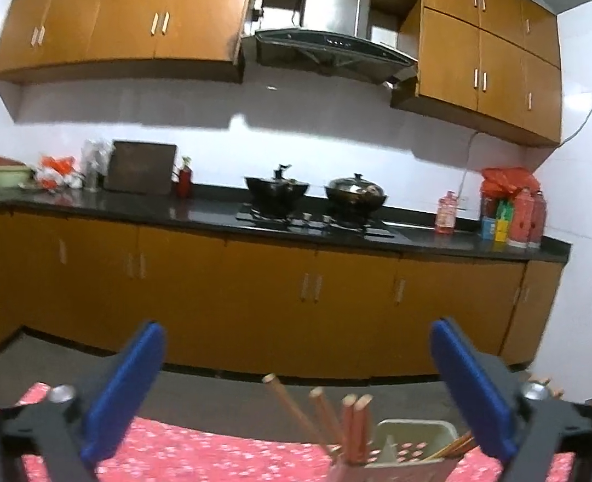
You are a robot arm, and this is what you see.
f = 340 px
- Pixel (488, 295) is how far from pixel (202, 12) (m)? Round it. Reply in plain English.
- The distance is about 2.0 m.
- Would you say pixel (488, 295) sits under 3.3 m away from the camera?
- Yes.
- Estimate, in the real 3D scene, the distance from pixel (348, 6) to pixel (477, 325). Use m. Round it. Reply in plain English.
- About 1.8 m.
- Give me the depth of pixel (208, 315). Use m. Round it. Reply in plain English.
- 1.4 m or so.
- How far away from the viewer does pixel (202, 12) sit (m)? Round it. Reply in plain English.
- Looks like 1.3 m.
